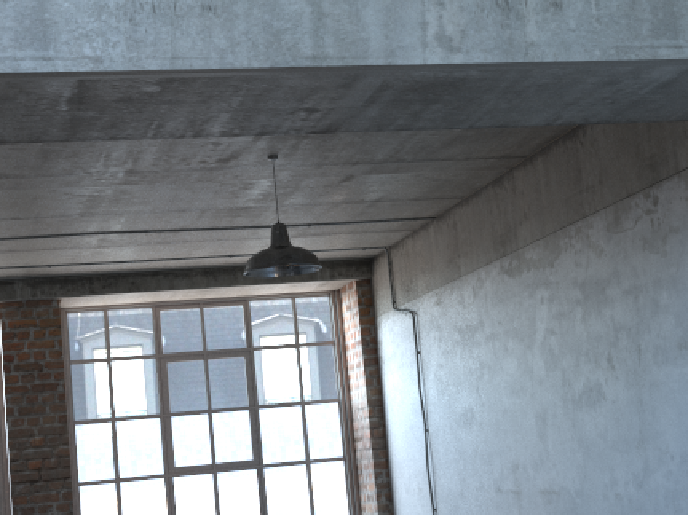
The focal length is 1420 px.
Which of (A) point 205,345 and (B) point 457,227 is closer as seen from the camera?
(B) point 457,227

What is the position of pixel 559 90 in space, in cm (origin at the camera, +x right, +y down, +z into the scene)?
(95, -74, 625)

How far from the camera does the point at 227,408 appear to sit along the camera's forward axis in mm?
14378

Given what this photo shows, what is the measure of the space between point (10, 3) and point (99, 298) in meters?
8.58

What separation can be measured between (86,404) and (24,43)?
9196 mm

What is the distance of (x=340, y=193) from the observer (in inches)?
418

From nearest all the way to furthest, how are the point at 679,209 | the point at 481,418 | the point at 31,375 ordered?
the point at 679,209 < the point at 481,418 < the point at 31,375

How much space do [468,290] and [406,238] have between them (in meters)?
1.70

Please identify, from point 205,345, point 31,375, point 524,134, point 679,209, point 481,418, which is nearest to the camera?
point 679,209

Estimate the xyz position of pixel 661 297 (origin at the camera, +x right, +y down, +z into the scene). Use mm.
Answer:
(1823, 229, 8083)

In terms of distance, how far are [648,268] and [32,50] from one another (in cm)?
424

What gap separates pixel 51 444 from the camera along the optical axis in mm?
13176

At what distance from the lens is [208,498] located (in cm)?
1421

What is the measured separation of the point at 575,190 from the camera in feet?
30.1

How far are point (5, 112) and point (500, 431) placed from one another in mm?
5954

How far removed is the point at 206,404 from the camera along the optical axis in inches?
565

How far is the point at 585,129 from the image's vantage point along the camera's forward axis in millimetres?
8982

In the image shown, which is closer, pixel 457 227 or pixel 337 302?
pixel 457 227

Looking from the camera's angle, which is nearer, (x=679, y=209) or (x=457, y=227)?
(x=679, y=209)

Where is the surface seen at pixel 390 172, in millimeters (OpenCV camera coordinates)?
(329, -599, 10032)

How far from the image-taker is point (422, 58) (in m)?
5.63

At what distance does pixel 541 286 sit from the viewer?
982 centimetres

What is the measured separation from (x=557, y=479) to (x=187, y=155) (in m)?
3.38
